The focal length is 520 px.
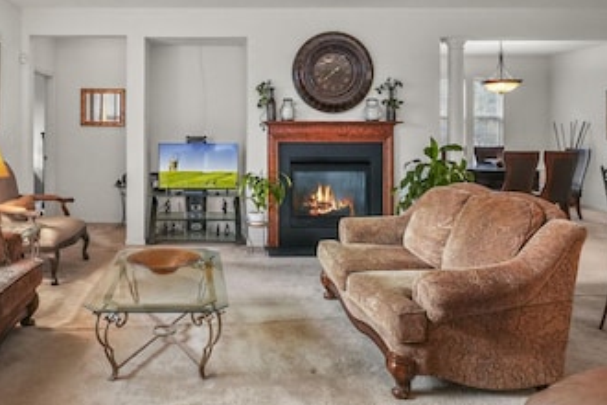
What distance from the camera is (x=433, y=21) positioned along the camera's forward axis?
5.81m

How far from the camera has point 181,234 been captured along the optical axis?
609 cm

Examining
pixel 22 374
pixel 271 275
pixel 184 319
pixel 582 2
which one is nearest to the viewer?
pixel 22 374

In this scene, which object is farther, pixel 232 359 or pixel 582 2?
pixel 582 2

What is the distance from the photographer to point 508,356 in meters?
2.79

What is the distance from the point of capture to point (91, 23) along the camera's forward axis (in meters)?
5.13

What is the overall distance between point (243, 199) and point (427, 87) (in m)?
2.33

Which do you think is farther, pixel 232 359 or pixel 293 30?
pixel 293 30

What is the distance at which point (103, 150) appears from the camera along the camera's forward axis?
20.9 ft

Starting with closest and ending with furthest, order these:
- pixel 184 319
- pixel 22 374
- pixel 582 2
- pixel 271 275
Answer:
pixel 22 374 < pixel 184 319 < pixel 271 275 < pixel 582 2

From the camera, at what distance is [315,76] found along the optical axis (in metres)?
5.61

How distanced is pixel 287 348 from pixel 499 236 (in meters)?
1.29

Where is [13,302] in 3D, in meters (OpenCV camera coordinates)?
(-1.60, 0.56, 2.72)

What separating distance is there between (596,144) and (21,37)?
28.5 ft

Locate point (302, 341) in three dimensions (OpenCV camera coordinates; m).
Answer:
(-0.04, 0.80, 3.26)

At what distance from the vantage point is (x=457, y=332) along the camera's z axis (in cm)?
272

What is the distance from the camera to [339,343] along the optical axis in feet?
10.7

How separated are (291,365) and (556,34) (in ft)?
16.2

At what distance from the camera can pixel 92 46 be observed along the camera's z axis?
615cm

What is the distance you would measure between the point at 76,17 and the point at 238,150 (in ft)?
7.71

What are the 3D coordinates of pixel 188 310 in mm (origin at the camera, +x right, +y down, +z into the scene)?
(-572, 514, 2558)

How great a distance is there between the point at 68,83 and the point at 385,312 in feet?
17.2

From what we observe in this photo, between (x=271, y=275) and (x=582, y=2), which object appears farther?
(x=582, y=2)
